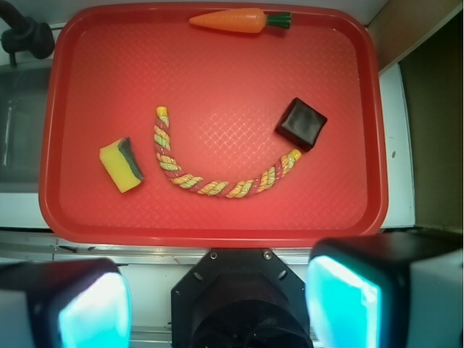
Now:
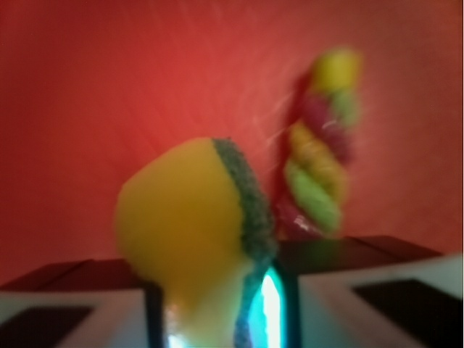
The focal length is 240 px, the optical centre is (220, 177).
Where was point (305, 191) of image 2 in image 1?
[163, 133]
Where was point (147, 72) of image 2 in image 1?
[114, 109]
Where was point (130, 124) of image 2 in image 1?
[111, 126]
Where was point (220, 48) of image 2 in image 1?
[136, 98]
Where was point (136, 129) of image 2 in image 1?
[113, 127]
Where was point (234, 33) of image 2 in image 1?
[139, 93]
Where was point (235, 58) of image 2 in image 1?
[141, 101]
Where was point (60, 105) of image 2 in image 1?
[85, 124]
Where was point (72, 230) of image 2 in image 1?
[94, 166]
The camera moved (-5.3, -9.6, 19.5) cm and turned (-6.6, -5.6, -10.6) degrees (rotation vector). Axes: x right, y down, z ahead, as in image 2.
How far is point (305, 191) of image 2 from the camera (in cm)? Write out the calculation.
Same point in image 1: (163, 133)
Lens distortion: small
With the camera's turn undone = (163, 133) rotated by (6.6, 5.6, 10.6) degrees = (198, 97)
Parallax in x = 198 - 305 = -107 px
Pixels from centre = 198 - 220 = -22 px
Depth = (focal length × move right - pixels from centre × move ahead) / parallax = (240 × (-5.3) - (-22) × 19.5) / (-107) = (-1272 - (-429)) / (-107) = -843 / (-107) = 7.9 cm
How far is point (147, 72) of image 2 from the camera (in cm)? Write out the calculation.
Same point in image 1: (114, 109)
Lens distortion: small
With the camera's turn undone = (114, 109) rotated by (6.6, 5.6, 10.6) degrees = (154, 64)
Parallax in y = 64 - 72 = -8 px, too small to triangulate
Estimated depth ≈ 9.3 cm
